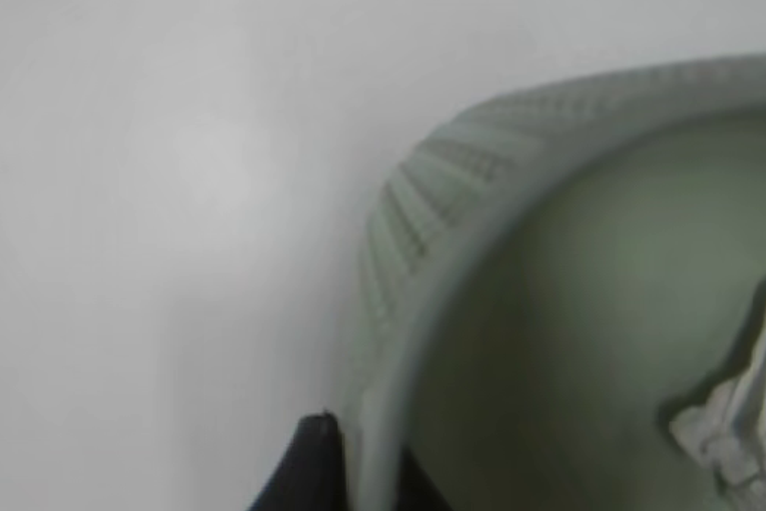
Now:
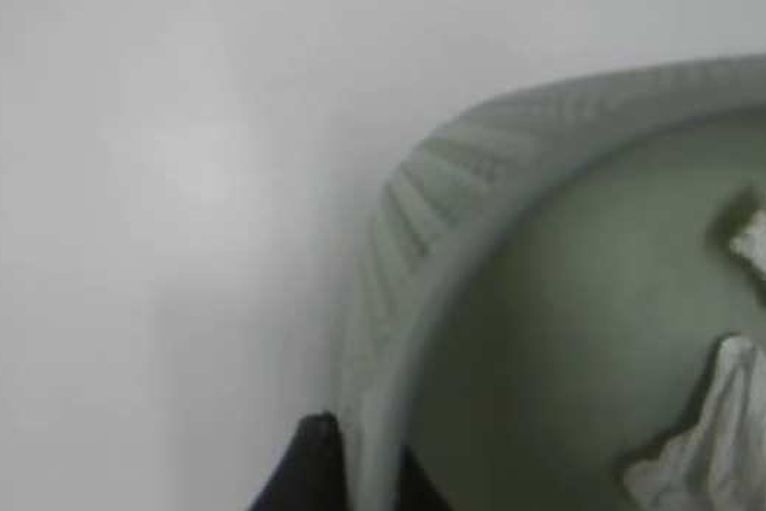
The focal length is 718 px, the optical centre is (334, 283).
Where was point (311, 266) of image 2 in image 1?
[333, 265]
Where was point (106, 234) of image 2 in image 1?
[129, 234]
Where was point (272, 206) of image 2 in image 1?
[293, 205]
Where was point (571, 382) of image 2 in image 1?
[597, 380]
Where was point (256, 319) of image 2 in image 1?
[278, 318]
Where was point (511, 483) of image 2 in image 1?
[537, 483]
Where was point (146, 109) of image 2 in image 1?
[167, 110]
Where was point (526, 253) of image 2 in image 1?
[550, 250]
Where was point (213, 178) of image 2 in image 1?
[235, 178]
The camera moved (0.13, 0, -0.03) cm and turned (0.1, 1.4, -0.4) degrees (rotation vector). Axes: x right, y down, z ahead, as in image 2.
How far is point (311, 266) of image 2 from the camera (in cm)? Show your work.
Same point in image 1: (333, 265)
Lens distortion: small
Without the rotation = (333, 265) rotated by (-0.1, -1.4, 0.4) degrees = (316, 266)
Shift in x = 316 - 311 = 5 px, too small to triangulate
Depth by eye ~ 22.8 cm
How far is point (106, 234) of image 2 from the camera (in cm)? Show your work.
Same point in image 1: (129, 234)
Lens distortion: small
Without the rotation = (129, 234) rotated by (-0.1, -1.4, 0.4) degrees = (110, 233)
Shift in x = 110 - 106 = 4 px, too small to triangulate
Depth by eye ~ 22.8 cm
